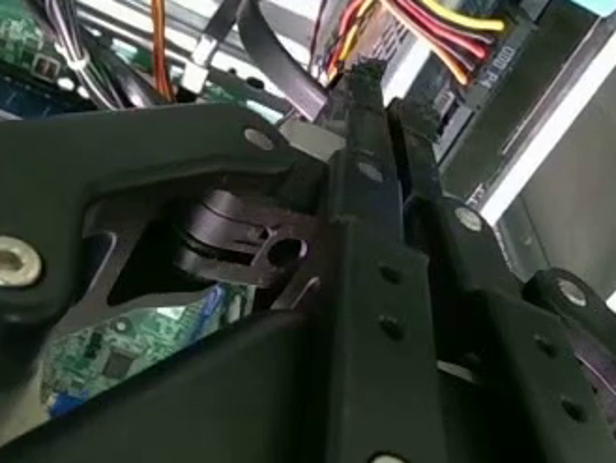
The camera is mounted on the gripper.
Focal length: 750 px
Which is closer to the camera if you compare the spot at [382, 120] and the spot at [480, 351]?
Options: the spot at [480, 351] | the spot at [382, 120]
the spot at [480, 351]
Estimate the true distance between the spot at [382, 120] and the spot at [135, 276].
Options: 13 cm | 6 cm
6 cm
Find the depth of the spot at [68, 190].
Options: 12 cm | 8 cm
8 cm
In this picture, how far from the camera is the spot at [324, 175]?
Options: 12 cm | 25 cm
12 cm
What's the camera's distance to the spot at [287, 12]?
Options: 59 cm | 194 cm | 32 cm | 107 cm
32 cm
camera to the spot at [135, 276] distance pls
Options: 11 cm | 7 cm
11 cm
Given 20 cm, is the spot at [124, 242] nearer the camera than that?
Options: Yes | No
Yes
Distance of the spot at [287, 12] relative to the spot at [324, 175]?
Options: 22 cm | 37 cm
22 cm
